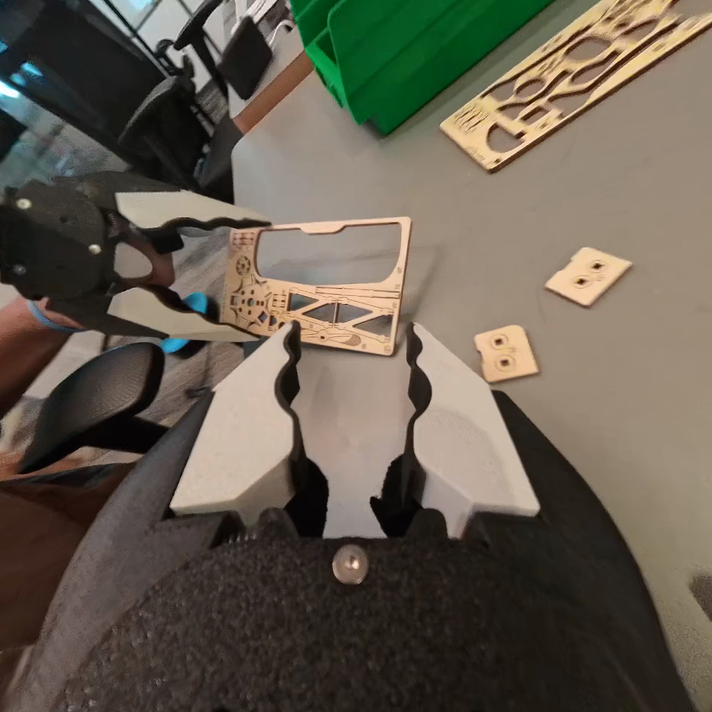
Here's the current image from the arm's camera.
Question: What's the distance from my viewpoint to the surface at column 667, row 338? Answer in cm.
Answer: 13.4 centimeters

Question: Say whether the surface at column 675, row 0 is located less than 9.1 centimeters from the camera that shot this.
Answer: nope

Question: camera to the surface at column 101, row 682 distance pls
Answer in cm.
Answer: 3.9 centimeters

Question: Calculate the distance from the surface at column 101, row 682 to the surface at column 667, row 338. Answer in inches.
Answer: 7.9 inches

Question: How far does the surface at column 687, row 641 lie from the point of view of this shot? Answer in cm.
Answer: 10.0 centimeters

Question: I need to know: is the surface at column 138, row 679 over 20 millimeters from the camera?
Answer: yep

